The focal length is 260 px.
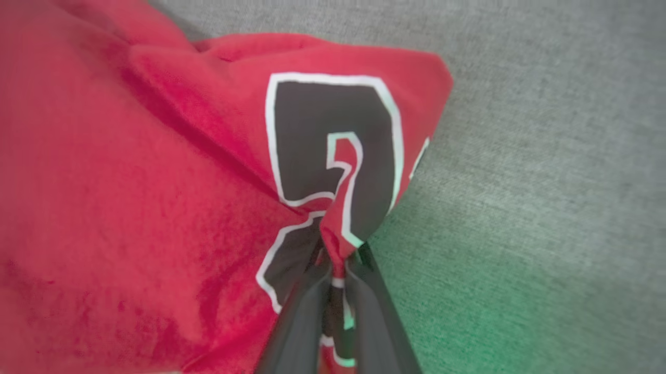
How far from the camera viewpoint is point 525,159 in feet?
0.30

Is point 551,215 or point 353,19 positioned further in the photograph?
point 353,19

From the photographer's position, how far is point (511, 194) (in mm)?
93

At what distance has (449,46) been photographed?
0.335 ft

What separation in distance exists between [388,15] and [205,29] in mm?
89

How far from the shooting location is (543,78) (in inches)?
3.72

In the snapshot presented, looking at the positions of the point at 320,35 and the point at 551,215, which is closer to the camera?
the point at 551,215

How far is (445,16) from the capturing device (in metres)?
0.10

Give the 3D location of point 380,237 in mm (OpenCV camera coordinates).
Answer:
(19, 21, 103)

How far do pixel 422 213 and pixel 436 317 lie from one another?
0.132 ft

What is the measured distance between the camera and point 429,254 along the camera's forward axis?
0.10m

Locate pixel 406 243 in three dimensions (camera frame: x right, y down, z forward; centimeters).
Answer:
(2.9, 2.3, 10.0)

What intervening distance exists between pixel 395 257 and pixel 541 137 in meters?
0.07

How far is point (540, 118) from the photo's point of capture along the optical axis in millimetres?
93

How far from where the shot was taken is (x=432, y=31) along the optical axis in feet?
0.34

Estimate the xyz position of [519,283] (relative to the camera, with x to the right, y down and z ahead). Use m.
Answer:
(0.068, 0.036, 0.091)

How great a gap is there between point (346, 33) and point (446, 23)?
4.1 cm

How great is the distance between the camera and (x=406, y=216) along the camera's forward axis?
10.0 centimetres

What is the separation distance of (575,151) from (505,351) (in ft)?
0.25

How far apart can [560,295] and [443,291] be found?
40 mm
